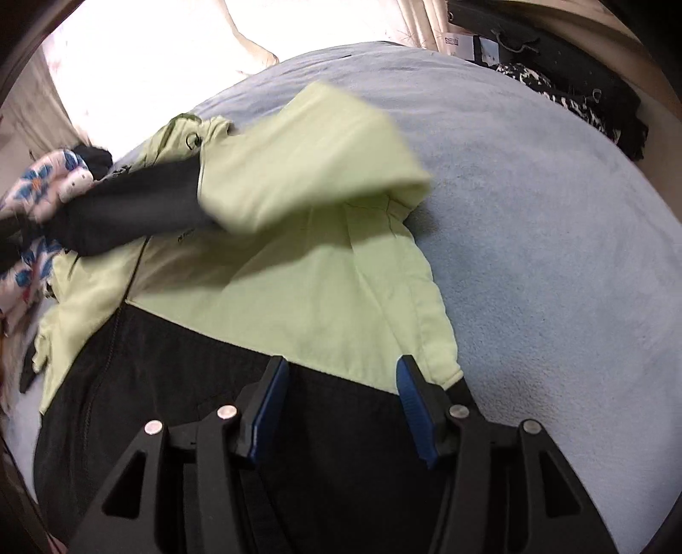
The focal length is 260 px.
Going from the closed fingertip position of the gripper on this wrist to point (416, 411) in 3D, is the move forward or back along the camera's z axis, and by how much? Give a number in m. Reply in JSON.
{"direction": "back", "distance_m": 0.047}

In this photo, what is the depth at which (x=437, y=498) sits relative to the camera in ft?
0.25

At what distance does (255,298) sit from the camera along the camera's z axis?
0.513 feet

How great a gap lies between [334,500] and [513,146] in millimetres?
301

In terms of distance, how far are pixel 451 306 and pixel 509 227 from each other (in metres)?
0.07

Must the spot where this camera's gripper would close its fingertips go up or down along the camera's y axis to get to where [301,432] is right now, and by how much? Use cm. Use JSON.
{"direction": "down", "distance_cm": 2.6}

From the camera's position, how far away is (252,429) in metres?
0.07

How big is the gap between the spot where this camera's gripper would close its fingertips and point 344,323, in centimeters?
2.2

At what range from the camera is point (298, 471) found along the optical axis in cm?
9.6

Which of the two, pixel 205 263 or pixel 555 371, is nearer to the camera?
pixel 555 371

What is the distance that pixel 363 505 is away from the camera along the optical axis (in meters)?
0.08

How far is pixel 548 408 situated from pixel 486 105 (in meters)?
0.35

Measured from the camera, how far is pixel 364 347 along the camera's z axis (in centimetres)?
12.2

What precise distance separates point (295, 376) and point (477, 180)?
185 millimetres

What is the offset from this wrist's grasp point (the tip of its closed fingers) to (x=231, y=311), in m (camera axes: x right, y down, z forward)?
(-0.071, -0.026, 0.026)

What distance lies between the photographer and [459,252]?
139mm

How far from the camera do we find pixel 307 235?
0.17 meters

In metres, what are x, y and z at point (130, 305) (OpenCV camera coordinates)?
(-0.211, 0.011, 0.198)

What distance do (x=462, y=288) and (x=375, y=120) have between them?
117 mm

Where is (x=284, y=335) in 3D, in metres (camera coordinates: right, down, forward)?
(-0.031, 0.022, 0.136)

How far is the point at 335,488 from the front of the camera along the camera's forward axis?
0.290 ft

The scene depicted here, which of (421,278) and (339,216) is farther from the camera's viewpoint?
(339,216)

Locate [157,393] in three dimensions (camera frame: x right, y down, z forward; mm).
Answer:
(-122, 66, 133)

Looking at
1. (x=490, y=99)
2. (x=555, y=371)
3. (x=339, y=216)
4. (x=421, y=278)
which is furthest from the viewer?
(x=490, y=99)

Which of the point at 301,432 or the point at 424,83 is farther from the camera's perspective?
the point at 424,83

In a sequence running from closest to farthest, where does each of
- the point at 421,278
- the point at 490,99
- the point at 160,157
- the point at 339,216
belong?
the point at 421,278 < the point at 339,216 < the point at 490,99 < the point at 160,157

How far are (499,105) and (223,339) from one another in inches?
15.70
